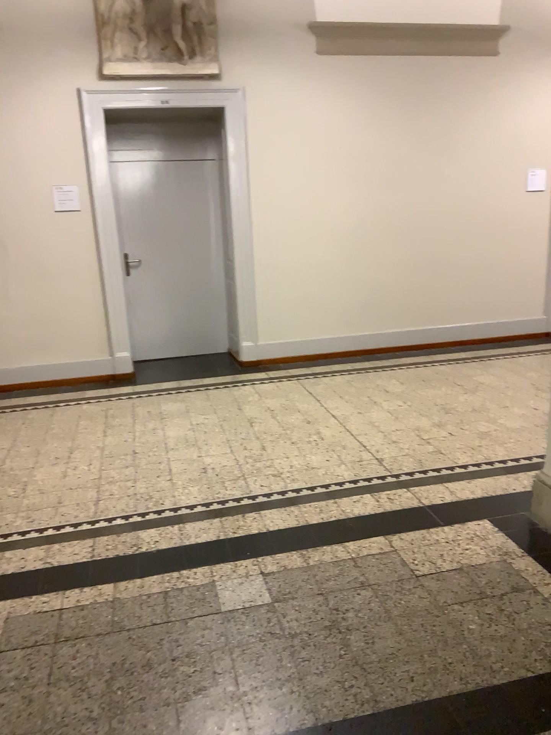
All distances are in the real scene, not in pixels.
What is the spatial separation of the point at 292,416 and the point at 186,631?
236 cm

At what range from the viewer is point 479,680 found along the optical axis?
1.94 meters

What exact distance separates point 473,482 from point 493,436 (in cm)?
73

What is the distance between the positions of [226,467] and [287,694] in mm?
1804

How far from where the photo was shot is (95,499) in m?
3.31

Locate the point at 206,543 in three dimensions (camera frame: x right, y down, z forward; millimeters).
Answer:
(-314, 850, 2830)

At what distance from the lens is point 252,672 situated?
201 cm

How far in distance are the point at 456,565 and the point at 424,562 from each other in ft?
0.42

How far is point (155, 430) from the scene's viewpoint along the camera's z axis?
14.2ft

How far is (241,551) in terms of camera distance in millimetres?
2740

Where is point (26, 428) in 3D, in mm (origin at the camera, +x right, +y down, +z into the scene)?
(-1835, 505, 4504)

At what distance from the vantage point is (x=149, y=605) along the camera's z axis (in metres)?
2.38

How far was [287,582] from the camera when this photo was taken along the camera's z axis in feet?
8.18

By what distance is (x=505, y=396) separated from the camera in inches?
185

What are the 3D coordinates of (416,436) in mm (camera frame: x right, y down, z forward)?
(927, 503, 3986)

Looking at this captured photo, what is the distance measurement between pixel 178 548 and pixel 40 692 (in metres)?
0.90

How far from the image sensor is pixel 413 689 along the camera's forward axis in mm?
1907

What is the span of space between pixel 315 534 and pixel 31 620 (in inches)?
49.4
